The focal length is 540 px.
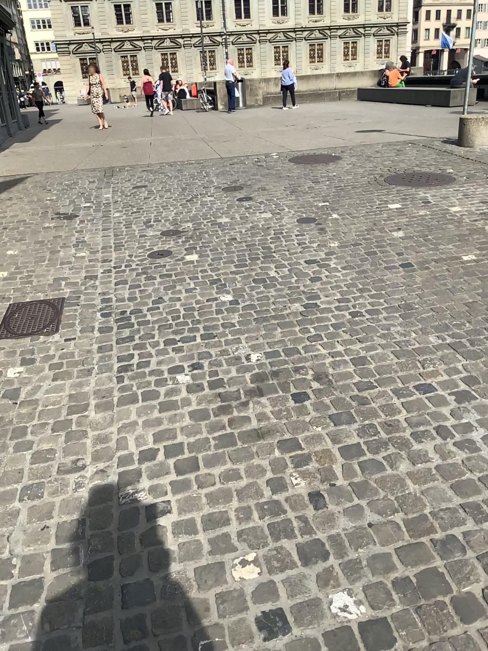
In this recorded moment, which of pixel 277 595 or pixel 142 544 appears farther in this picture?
pixel 142 544

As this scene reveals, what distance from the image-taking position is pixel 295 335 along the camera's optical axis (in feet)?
9.89

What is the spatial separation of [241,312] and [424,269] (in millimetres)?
1345

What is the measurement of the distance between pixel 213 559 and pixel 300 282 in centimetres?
222

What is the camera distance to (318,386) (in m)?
2.57

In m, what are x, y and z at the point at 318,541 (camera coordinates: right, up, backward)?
(0.25, -0.73, -1.77)

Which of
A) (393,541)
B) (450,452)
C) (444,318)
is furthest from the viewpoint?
(444,318)

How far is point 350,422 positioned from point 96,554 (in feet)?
3.71

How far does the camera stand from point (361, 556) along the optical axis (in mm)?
1707

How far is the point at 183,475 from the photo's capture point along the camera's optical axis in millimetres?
2102

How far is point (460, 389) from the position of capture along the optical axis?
246 centimetres

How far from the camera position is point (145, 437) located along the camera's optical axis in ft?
7.61

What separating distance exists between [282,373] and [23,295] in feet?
6.70

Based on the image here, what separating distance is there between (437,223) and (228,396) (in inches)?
113

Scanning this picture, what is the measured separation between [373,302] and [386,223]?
1.55 meters

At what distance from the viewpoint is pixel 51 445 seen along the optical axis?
2.31 m

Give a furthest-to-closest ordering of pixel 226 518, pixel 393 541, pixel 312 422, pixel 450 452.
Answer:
1. pixel 312 422
2. pixel 450 452
3. pixel 226 518
4. pixel 393 541

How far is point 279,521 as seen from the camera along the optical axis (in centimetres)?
186

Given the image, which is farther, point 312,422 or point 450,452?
point 312,422

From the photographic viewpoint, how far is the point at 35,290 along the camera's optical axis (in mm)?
3799

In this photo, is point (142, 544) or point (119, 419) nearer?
point (142, 544)

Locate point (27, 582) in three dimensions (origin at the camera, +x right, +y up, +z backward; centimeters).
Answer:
(-68, -84, -172)

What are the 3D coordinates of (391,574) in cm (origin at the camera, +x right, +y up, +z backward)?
(45, -78, -164)
